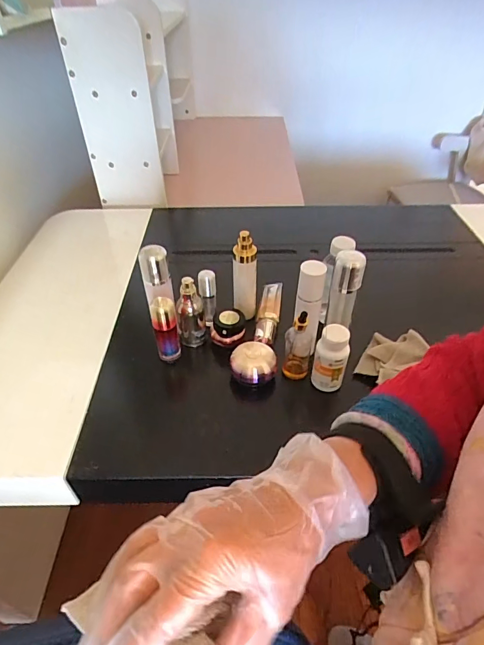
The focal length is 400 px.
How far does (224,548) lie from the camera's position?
8.17 inches

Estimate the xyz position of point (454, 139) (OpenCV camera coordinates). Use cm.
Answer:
(116.4, -100.3, 219.2)

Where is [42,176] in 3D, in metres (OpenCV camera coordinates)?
(-0.531, -0.388, 1.066)

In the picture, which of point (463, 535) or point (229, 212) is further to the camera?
point (229, 212)

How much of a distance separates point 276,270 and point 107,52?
586 millimetres

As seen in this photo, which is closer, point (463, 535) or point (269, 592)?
point (269, 592)

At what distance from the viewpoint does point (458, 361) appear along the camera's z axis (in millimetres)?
318

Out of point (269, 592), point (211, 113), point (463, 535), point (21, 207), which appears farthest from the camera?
point (211, 113)

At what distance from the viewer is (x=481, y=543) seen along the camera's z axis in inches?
8.94

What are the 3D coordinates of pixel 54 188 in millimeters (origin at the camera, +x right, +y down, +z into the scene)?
(-519, -371, 1107)

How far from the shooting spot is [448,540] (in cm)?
24.0

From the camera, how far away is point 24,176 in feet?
3.449

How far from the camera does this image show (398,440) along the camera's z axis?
277mm

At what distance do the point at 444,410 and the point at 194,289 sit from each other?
0.459 metres

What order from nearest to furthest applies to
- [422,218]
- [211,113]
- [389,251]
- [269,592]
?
[269,592] → [389,251] → [422,218] → [211,113]

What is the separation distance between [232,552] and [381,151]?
2397 millimetres

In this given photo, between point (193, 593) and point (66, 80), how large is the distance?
1042 millimetres

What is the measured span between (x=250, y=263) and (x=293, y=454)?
479 millimetres

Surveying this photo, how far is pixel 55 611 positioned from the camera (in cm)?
61.0

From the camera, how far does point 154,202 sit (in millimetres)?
1185

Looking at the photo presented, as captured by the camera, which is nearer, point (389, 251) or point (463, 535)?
point (463, 535)

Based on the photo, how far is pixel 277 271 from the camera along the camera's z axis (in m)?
0.958

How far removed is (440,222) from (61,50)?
112.7cm
